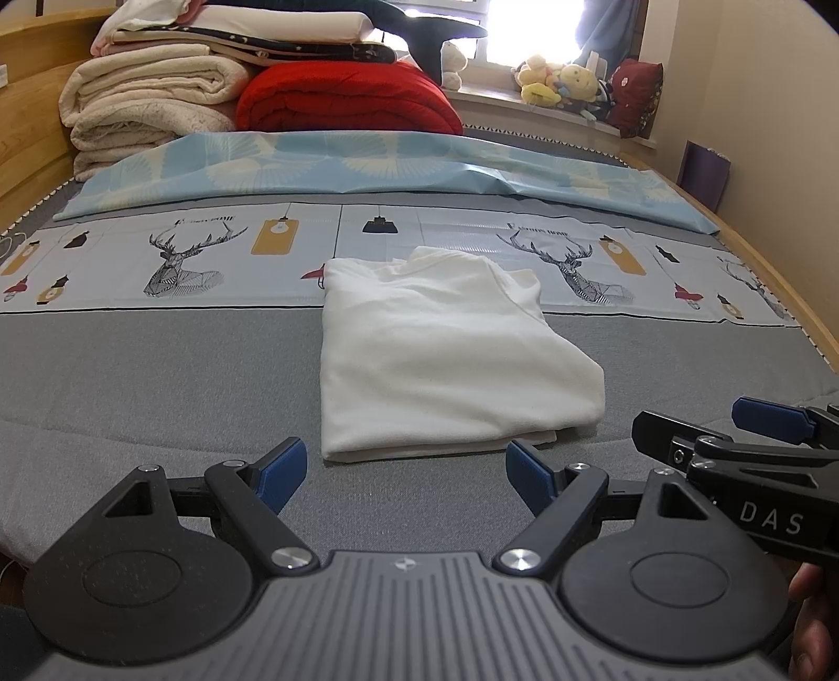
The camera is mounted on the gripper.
What's the distance to the small white garment from the camera position in cm?
35 cm
If you measured from the camera, would the red quilt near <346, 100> or the deer-print sheet near <184, 262> be closer?
the deer-print sheet
Give your best guess for how wide the small white garment is. In cm, please.
24 cm
Is the grey bed cover farther from the camera than the light blue sheet near <367, 168>, or is it the other way around?
the light blue sheet
